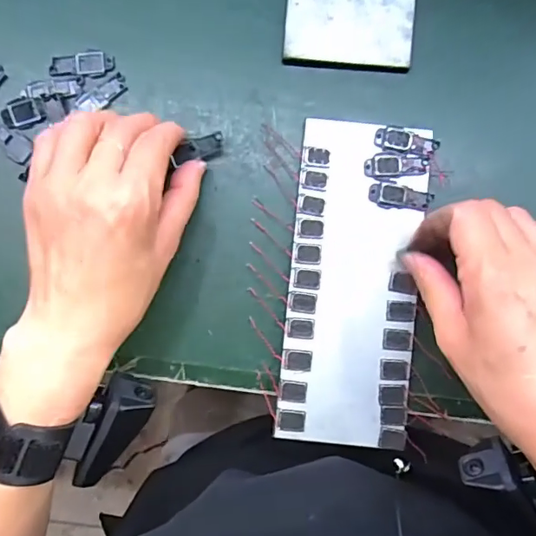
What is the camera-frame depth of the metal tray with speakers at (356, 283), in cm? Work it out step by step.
Edge pixels: (372, 123), (339, 443)
True span across the view ≈ 20.4 cm
Span in the image = sqrt((372 - 339)^2 + (443 - 123)^2) = 322 px
Focal length ≈ 500 px
Distance = focal length * true span / span in the image = 500 * 20.4 / 322 = 31.7 cm
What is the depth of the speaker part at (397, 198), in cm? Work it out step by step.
Edge pixels: (368, 192), (430, 202)
True span across the view ≈ 3.9 cm
Span in the image = sqrt((430 - 368)^2 + (202 - 192)^2) = 63 px
Distance = focal length * true span / span in the image = 500 * 3.9 / 63 = 31.0 cm
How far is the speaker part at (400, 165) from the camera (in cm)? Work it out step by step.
Edge pixels: (364, 165), (429, 165)
True span across the view ≈ 4.1 cm
Span in the image = 429 - 364 = 65 px
Distance = focal length * true span / span in the image = 500 * 4.1 / 65 = 31.5 cm
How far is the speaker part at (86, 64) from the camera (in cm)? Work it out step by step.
Edge pixels: (49, 66), (115, 66)
True span across the view ≈ 4.2 cm
Span in the image = 115 - 49 = 66 px
Distance = focal length * true span / span in the image = 500 * 4.2 / 66 = 31.8 cm
